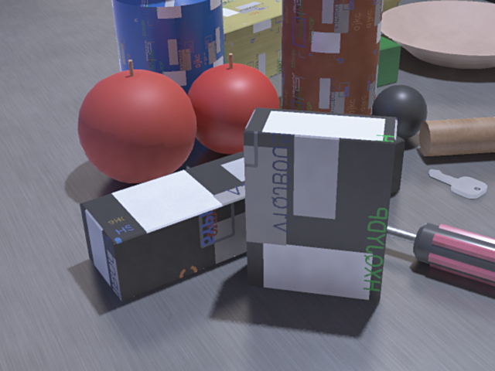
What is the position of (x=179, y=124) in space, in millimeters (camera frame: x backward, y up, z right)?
(-430, 38, -43)

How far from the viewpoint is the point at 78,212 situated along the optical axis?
432 millimetres

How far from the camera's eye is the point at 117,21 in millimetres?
508

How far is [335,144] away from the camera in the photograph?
31.2cm

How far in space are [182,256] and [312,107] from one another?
19.5 centimetres

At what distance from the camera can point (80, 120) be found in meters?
0.436

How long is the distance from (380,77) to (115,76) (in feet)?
0.810

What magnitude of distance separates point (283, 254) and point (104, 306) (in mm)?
96

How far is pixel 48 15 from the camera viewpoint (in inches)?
31.08

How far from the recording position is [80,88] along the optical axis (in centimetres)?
60.4

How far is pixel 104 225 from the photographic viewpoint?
1.155ft

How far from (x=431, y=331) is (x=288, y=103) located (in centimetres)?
24.4

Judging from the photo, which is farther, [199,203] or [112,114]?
[112,114]

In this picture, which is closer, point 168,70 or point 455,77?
point 168,70

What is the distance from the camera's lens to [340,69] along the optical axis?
1.628ft

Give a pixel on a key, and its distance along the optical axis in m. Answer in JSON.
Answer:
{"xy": [462, 185], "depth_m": 0.444}

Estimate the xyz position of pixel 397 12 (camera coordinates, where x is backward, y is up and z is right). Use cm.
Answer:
(-69.9, 17.5, 15.2)

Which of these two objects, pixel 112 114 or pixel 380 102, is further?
pixel 380 102
